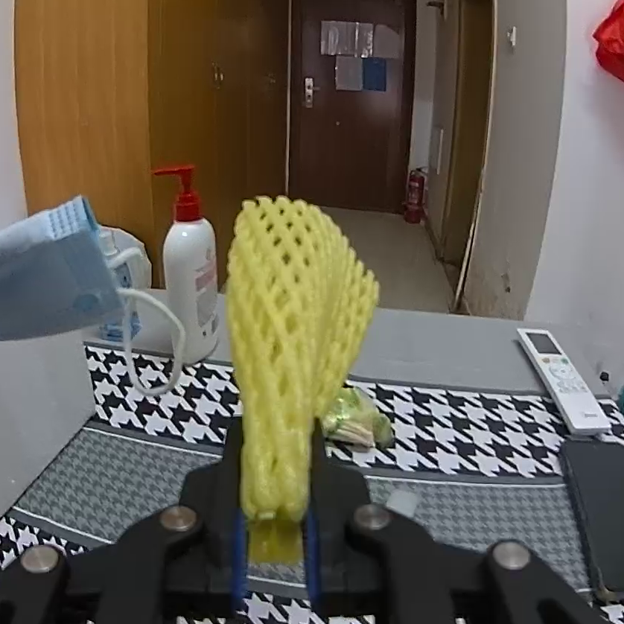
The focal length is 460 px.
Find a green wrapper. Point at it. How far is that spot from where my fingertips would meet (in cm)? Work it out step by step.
Where the fingertips would meet: pixel (276, 437), depth: about 12.9 cm
Green wrapper: pixel (358, 418), depth: about 35.9 cm
Ahead = object depth - fingertip depth = 35.9 - 12.9 = 23.0 cm
Right of the fingertips: about 6.9 cm
Down from the fingertips: about 5.0 cm
Straight-line distance = sqrt(ahead^2 + right^2 + down^2) = sqrt(23.0^2 + 6.9^2 + 5.0^2) = 24.5 cm
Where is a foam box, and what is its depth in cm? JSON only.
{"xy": [25, 400], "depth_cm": 30.1}
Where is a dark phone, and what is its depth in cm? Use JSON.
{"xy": [614, 520], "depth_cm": 25.1}
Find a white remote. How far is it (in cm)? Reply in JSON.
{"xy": [561, 378], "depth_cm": 40.9}
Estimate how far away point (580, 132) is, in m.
1.010
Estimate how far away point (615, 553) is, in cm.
22.4
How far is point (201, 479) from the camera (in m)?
0.093
